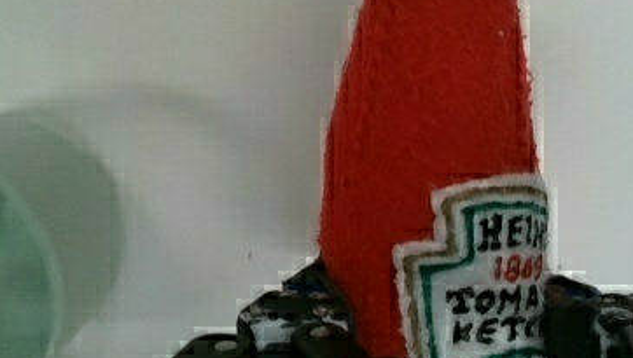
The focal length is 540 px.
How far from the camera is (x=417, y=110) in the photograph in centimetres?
14.3

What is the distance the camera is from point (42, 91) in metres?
0.24

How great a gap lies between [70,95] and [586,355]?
0.722ft

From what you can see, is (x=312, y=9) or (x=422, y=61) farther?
(x=312, y=9)

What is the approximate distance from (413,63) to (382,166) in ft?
0.09

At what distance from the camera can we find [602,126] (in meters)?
0.24

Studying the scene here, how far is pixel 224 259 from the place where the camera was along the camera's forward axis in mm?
243

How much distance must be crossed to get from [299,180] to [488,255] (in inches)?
4.70

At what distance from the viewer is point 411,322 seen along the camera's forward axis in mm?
133

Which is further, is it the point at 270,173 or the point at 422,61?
the point at 270,173

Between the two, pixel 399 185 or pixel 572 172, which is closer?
pixel 399 185

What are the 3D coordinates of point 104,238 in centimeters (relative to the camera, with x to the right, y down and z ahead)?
(-9.3, 2.6, 23.8)

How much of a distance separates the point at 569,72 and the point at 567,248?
79mm

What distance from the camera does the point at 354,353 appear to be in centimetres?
10.1

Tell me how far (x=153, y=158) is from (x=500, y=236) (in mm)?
160

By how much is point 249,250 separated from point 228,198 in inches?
1.00

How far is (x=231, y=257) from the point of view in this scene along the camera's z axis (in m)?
0.24

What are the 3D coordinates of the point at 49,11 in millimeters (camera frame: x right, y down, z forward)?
(-116, -73, 237)

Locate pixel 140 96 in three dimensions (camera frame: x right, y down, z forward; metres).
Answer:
(-0.078, -0.036, 0.240)

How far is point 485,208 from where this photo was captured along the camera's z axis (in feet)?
0.45

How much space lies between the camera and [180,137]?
242mm
